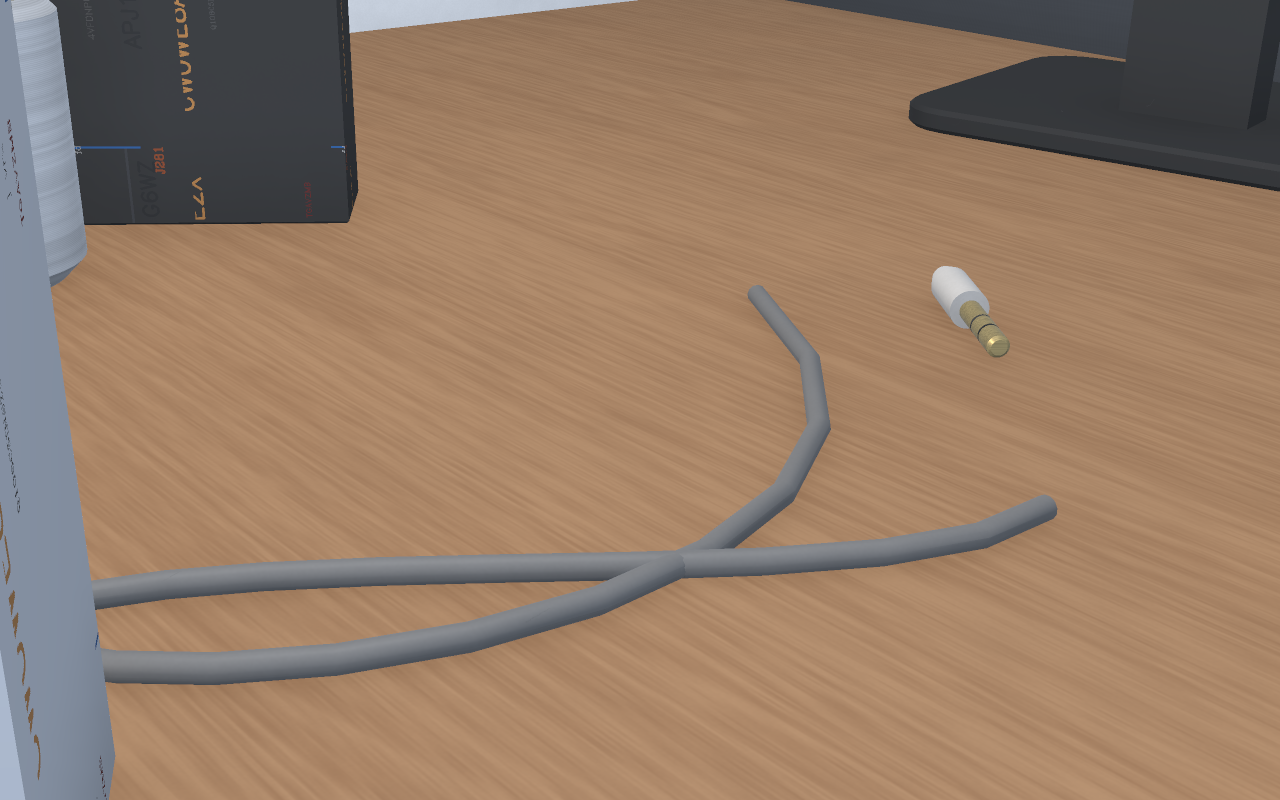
What's the z-distance of the point at (422, 311) from the camera (inches)? Answer: 17.5 inches
distance the plug at pixel (968, 308) and the point at (897, 236)
(in inches) Answer: 3.8 inches
Need to know the nearer one: the point at (792, 561) or the plug at pixel (968, 308). Answer: the point at (792, 561)
How far back from the lens is the point at (897, 236) (inches)? Answer: 20.5 inches
Which one is less deep in the scene, the point at (568, 573) or the point at (627, 393)? Answer: the point at (568, 573)
Depth reading at the point at (1038, 171) (inches)? Answer: 23.9 inches
